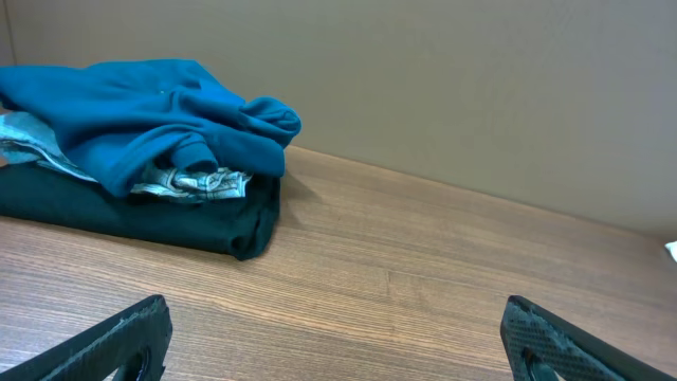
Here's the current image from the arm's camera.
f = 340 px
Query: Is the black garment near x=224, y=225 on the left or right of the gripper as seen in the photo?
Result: left
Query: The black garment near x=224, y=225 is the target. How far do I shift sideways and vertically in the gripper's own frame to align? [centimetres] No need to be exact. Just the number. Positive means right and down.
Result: -11, 10
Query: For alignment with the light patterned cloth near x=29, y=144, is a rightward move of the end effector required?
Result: No
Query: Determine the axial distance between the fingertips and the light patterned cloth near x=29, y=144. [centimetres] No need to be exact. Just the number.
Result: 25
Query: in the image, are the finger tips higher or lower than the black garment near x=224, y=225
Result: Lower
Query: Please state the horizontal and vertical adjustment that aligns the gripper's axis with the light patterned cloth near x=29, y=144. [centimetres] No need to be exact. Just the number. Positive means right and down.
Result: -30, 3
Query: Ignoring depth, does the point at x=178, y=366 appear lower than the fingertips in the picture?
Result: Yes
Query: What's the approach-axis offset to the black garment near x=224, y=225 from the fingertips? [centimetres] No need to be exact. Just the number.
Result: 21
